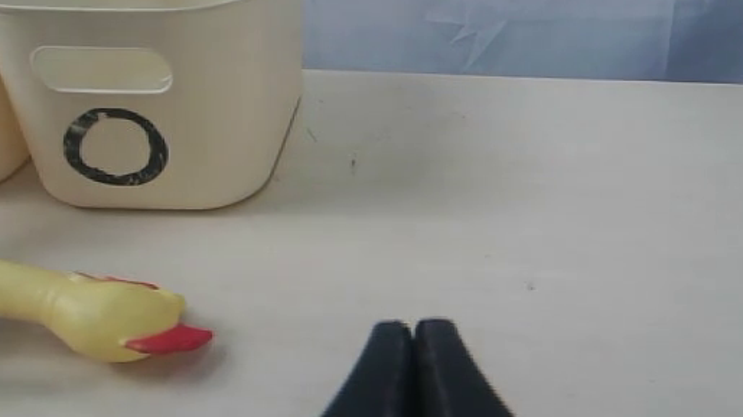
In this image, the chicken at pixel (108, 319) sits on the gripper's left.
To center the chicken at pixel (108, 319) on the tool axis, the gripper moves 145 mm left and 112 mm down.
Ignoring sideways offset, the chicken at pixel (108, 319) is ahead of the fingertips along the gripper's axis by 203 mm.
